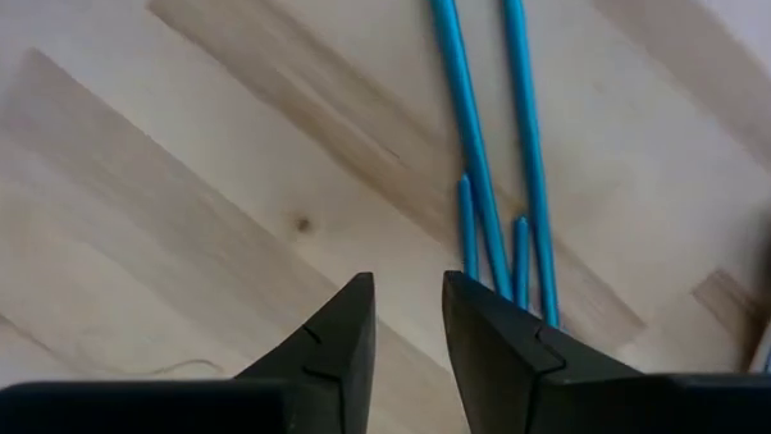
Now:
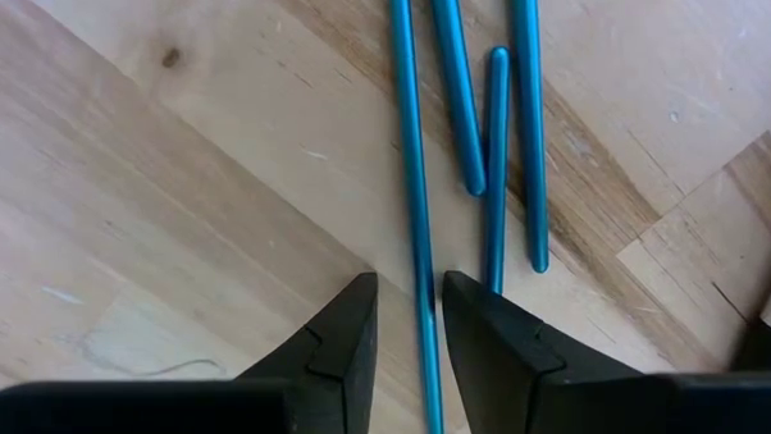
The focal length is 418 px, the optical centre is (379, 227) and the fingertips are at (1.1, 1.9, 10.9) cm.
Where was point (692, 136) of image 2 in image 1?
[664, 271]
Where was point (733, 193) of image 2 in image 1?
[702, 311]
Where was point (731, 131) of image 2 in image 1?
[693, 267]
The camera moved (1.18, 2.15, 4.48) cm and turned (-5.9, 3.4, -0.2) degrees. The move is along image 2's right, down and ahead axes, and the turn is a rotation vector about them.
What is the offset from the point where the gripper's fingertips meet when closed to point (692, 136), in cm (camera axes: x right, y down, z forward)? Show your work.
Same point in image 1: (664, 271)
Lens distortion: small
Corrected for the turn = (664, 271) rotated by (5.9, -3.4, 0.2) degrees = (628, 228)
Disparity in y = 228 - 136 = 92 px
Pixels from centre = 228 - 227 = 1 px
Depth = (focal length * move down - pixels from centre * move ahead) / disparity = (418 * 2.15 - 1 * 4.48) / 92 = (898.7 - 4.48) / 92 = 894.22 / 92 = 9.7 cm
Right of the camera = (x - centre x) * depth / focal length = (692 - 379) * 9.7 / 418 = 7.3 cm
Down from the camera = (y - centre y) * depth / focal length = (136 - 227) * 9.7 / 418 = -2.1 cm
Offset = (right, down, depth) - fingertips = (7.3, -2.1, 9.7) - (1.1, 1.9, 10.9) = (6.2, -4.0, -1.2) cm
If I closed now, would that point be between the fingertips? no
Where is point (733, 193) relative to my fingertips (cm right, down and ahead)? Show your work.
Same point in image 1: (702, 311)
Lens distortion: small
Corrected for the turn = (702, 311) rotated by (5.9, -3.4, 0.2) degrees = (660, 265)
Disparity in x = 660 - 733 = -73 px
Pixels from centre = 660 - 379 = 281 px
Depth = (focal length * move right - pixels from centre * move ahead) / disparity = (418 * 1.18 - 281 * 4.48) / (-73) = (493.24 - 1258.88) / (-73) = -765.64 / (-73) = 10.5 cm
Right of the camera = (x - centre x) * depth / focal length = (733 - 379) * 10.5 / 418 = 8.9 cm
Down from the camera = (y - centre y) * depth / focal length = (193 - 227) * 10.5 / 418 = -0.9 cm
Offset = (right, down, depth) - fingertips = (8.9, -0.9, 10.5) - (1.1, 1.9, 10.9) = (7.8, -2.8, -0.4) cm
If I closed now, would that point be between the fingertips? no
